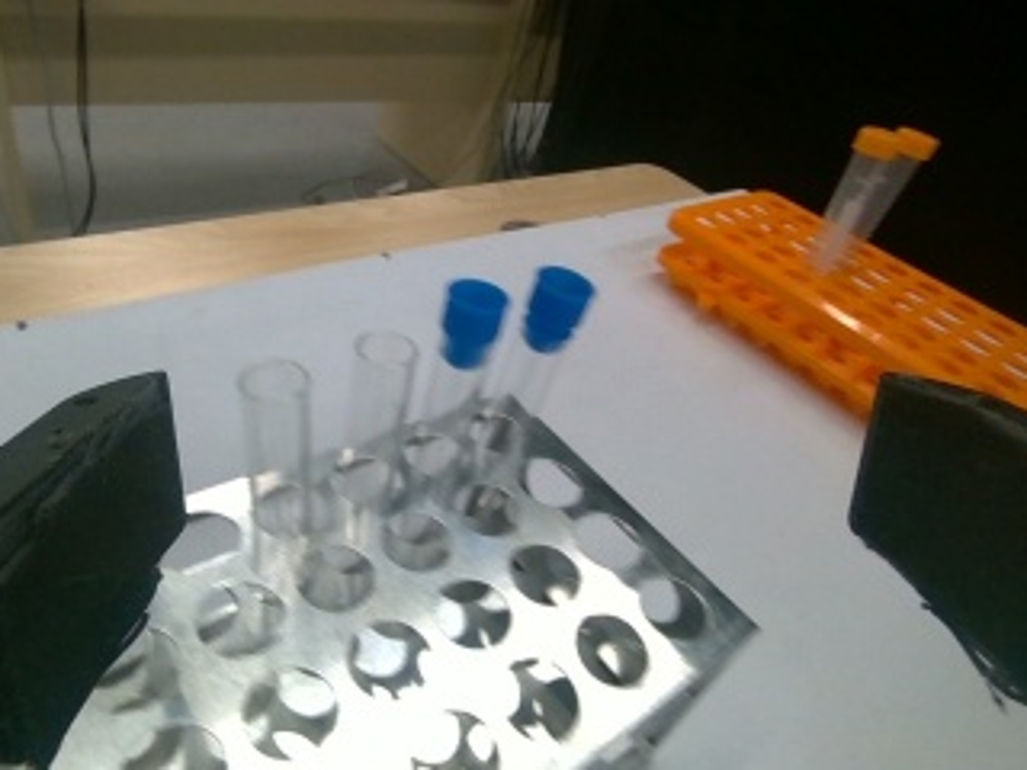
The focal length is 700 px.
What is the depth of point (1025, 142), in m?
0.930
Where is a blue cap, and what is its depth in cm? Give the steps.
Position in the image: (479, 299)
Edges: (474, 280), (474, 364)
Apparent size = 364 - 280 = 84 px
Physical size ≈ 2.1 cm
Depth = focal length · physical size / apparent size = 700 · 2.1 / 84 = 17.5 cm
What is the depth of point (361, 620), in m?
0.155
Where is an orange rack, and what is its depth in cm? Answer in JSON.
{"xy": [855, 322], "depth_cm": 37.6}
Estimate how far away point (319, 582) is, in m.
0.161
